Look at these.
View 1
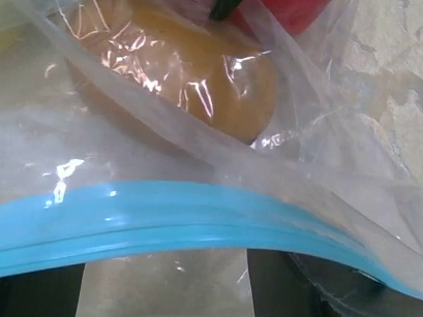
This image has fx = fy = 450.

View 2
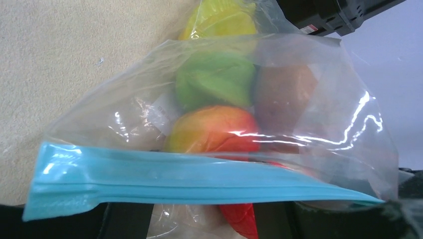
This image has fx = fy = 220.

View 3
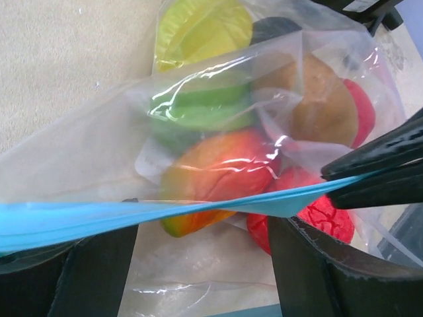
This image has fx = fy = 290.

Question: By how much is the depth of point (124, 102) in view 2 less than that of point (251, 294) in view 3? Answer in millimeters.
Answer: 67 mm

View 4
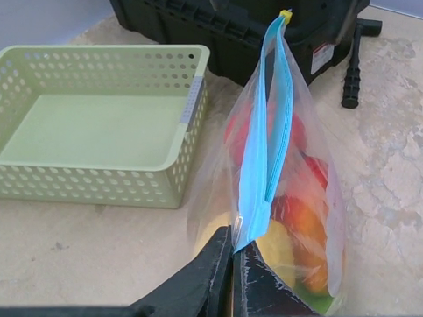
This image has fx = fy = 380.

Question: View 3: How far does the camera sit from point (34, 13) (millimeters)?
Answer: 187 mm

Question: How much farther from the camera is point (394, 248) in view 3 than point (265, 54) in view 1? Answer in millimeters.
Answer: 151 mm

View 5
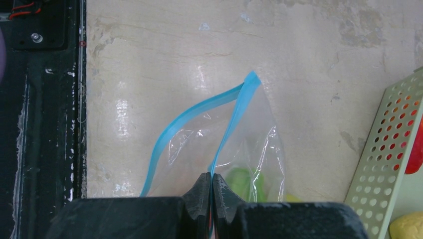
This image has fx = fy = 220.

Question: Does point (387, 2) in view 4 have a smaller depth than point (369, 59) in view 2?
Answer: no

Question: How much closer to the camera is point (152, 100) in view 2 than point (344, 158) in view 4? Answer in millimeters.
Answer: 295 mm

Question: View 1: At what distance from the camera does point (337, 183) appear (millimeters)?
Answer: 201 mm

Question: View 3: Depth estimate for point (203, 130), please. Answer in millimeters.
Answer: 177 mm

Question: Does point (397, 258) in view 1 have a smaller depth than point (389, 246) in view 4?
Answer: yes

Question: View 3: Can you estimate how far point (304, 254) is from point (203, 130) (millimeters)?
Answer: 107 mm

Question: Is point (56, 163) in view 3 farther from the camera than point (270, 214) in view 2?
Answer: yes

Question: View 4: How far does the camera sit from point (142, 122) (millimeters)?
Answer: 542 mm

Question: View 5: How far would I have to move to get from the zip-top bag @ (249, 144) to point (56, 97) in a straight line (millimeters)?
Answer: 276 mm

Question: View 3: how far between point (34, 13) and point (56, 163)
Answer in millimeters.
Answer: 103 mm

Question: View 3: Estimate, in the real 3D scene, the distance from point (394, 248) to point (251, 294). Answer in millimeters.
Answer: 207 mm

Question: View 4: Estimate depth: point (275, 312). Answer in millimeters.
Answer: 71 mm

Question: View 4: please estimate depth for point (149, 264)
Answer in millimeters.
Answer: 398 mm

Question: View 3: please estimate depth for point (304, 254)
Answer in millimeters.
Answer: 87 mm

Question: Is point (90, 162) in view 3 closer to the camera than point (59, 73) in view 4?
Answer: yes

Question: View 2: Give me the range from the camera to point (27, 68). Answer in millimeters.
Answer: 109 mm

